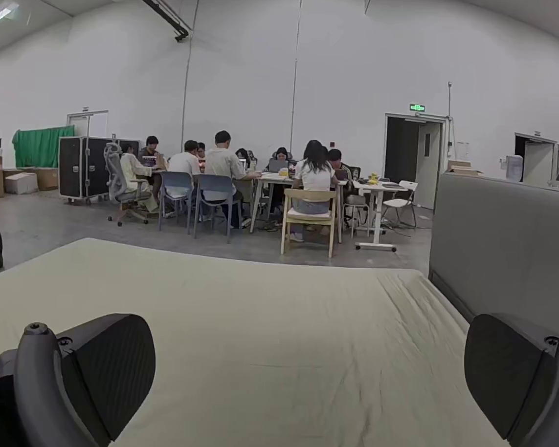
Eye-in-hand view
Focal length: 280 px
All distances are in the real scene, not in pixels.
The point at (x=279, y=7) is how far from the point at (x=147, y=263)? Tell me briefly.
=> 6.53 meters or so.
So is the point at (x=279, y=7) further from the camera than 8 meters, would you say? Reply YES or NO.
=> NO
what depth is the point at (x=291, y=238) at
Tell me briefly.
=> About 3.53 meters from the camera.
For this image, determine the depth of the point at (x=308, y=139). Tell me briefly.
=> 5.84 meters or so.
How far off is the point at (x=147, y=263) from whoever took this picture? Tell me briefly.
=> Maybe 1.31 meters.
Between the point at (x=151, y=200) and the point at (x=254, y=288), which is further from where the shot was taken? Tell me briefly.
=> The point at (x=151, y=200) is further away.
Distance of the point at (x=291, y=238) relative to the point at (x=371, y=293)? Tell me briefly.
=> 2.44 meters or so.
